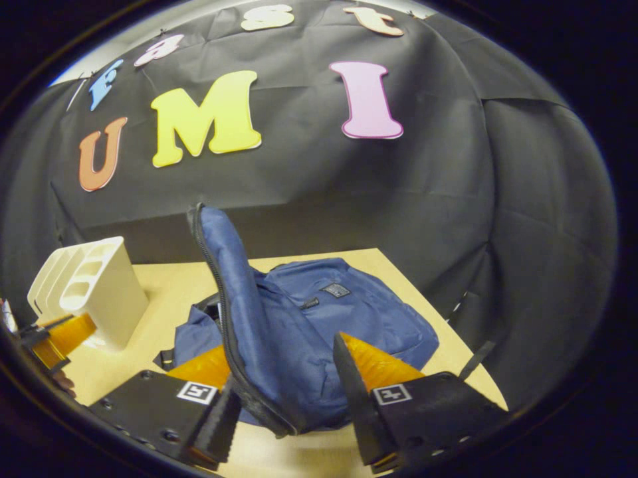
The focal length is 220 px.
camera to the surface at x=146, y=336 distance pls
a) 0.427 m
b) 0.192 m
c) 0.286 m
c)
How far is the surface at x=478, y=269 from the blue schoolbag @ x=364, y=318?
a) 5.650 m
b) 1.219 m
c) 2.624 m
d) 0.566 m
d)
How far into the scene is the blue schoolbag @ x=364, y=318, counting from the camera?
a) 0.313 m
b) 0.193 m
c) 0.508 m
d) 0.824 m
a)
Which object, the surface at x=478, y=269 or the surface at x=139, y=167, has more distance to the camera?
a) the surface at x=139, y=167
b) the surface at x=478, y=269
b)
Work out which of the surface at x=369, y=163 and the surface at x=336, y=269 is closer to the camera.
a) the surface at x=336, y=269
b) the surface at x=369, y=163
a)
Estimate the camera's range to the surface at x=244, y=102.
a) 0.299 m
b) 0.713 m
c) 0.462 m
c)
